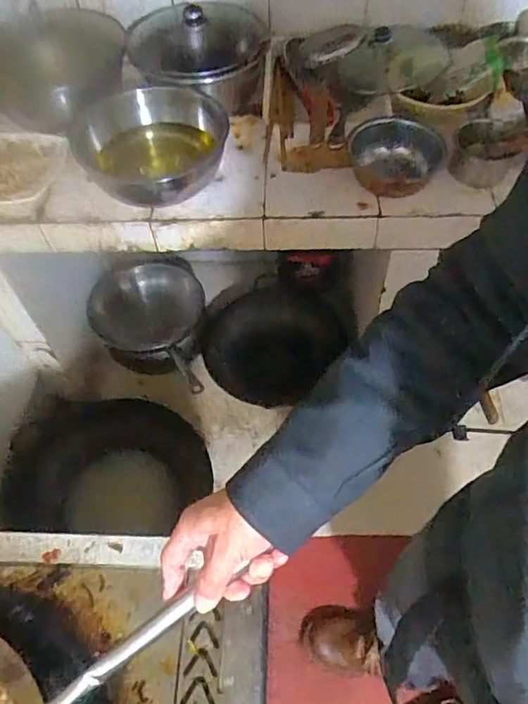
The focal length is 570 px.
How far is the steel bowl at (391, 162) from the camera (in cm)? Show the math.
Edges: (347, 152), (446, 152)
Physical size: about 17.5 cm
Size in the image = 446 - 347 = 99 px
Depth = focal length * physical size / size in the image = 570 * 17.5 / 99 = 100.8 cm
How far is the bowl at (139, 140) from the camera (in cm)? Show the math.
Edges: (68, 134), (229, 134)
Physical size: about 28.4 cm
Size in the image = 229 - 68 = 161 px
Depth = focal length * physical size / size in the image = 570 * 28.4 / 161 = 100.5 cm
